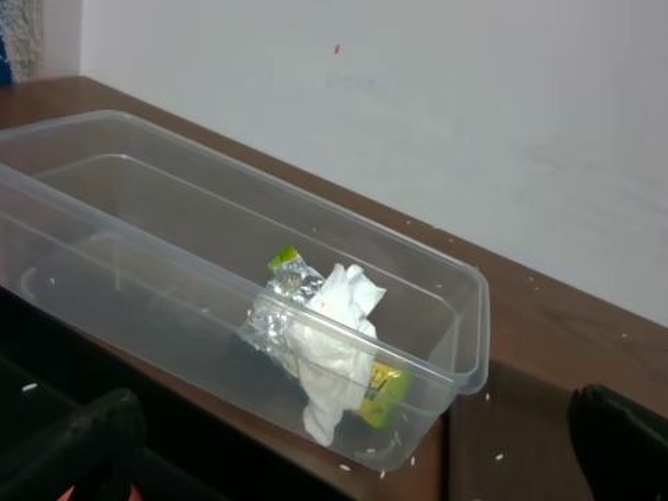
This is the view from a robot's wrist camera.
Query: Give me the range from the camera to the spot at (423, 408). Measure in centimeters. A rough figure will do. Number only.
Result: 24
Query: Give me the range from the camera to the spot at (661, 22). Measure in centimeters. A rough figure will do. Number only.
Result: 46
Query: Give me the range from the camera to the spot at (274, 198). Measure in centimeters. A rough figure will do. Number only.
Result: 36
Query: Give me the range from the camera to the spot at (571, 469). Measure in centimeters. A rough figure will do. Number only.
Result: 32
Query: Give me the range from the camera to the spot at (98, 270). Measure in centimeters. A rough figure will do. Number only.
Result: 27
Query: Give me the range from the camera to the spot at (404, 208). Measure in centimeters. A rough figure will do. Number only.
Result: 63
